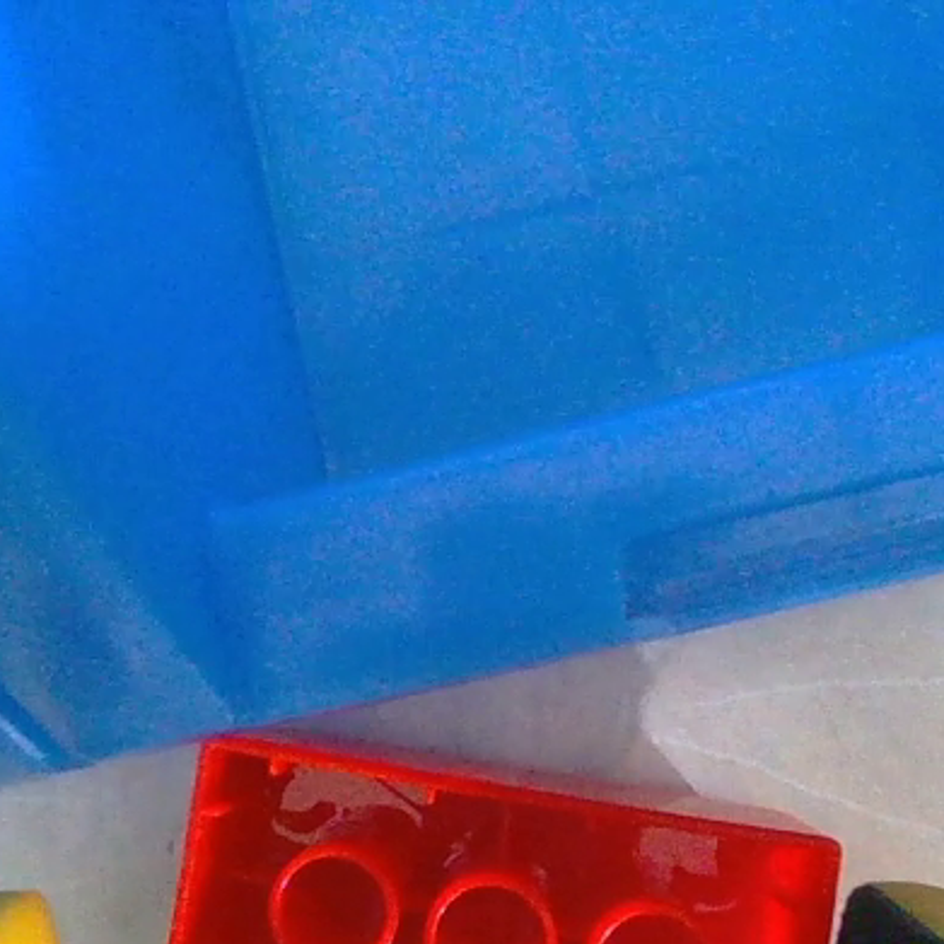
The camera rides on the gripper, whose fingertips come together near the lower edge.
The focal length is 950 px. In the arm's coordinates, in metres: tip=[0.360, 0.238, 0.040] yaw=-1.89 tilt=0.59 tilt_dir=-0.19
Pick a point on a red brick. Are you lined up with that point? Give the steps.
Red brick: pixel (496, 942)
Spot straight below the gripper: (452, 934)
Error right in the picture ≈ 0.003 m
Error up in the picture ≈ -0.001 m
Picture right, in the arm's axes = (cos(yaw), sin(yaw)) = (cos(-1.89), sin(-1.89)) = (-0.314, -0.949)
Picture up, in the arm's axes = (-sin(yaw), cos(yaw)) = (0.949, -0.314)
Move = error right * picture right + error up * picture up = 0.003 * (-0.314, -0.949) + (-0.001) * (0.949, -0.314) = (-0.002, -0.003) m
Goal = tip + move = (0.360, 0.238) + (-0.002, -0.003) = (0.358, 0.235) m
Length of the move = sqrt((-0.002)^2 + (-0.003)^2) = 0.004 m
Lined up (within 0.02 m)? 0.004 < 0.02, so yes
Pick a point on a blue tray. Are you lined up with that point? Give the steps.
Blue tray: pixel (399, 580)
Spot straight below the gripper: (452, 934)
Error right in the picture ≈ 0.000 m
Error up in the picture ≈ 0.031 m
Picture right, in the arm's axes = (cos(yaw), sin(yaw)) = (cos(-1.89), sin(-1.89)) = (-0.314, -0.949)
Picture up, in the arm's axes = (-sin(yaw), cos(yaw)) = (0.949, -0.314)
Move = error right * picture right + error up * picture up = 0.000 * (-0.314, -0.949) + 0.031 * (0.949, -0.314) = (0.029, -0.010) m
Goal = tip + move = (0.360, 0.238) + (0.029, -0.010) = (0.389, 0.228) m
Length of the move = sqrt(0.029^2 + (-0.010)^2) = 0.031 m
Lined up (within 0.02 m)? 0.031 >= 0.02, so no
